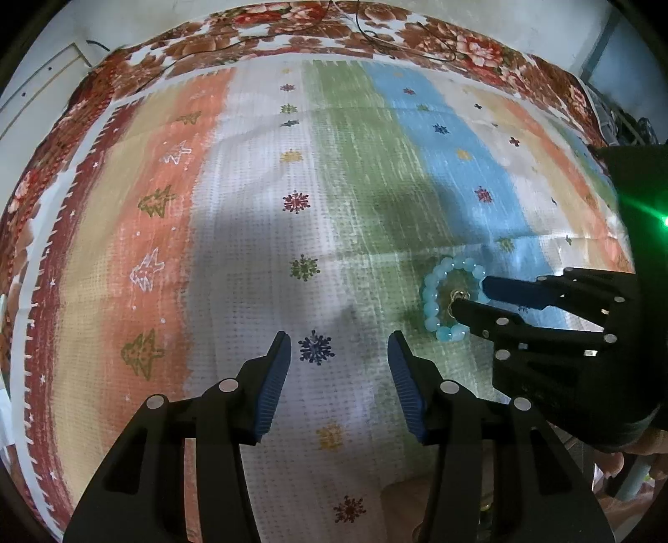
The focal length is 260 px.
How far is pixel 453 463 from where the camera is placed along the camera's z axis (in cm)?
4.6

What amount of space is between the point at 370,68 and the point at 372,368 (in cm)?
46.7

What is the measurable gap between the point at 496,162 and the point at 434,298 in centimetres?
22.4

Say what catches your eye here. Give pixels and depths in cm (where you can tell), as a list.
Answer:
- striped cloth (259,234): 19.0 cm
- flowered cloth (468,46)

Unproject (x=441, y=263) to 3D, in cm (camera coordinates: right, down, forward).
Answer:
(8.3, -1.0, 19.6)

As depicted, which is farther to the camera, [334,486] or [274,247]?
[274,247]

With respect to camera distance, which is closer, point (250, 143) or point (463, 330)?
point (463, 330)

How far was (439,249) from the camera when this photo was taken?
0.660ft

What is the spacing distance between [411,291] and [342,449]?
0.12m

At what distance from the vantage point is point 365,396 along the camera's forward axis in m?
0.15

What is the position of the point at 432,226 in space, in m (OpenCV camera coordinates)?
(0.082, -0.043, 0.210)

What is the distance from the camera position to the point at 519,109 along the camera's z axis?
1.282ft

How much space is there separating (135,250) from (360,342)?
0.20 m

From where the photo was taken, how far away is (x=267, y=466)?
0.12 meters

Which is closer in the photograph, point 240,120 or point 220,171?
point 220,171

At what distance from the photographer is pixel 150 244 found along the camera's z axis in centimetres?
17.5

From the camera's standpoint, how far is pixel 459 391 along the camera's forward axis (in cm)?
7.3

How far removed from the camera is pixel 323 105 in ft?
0.90
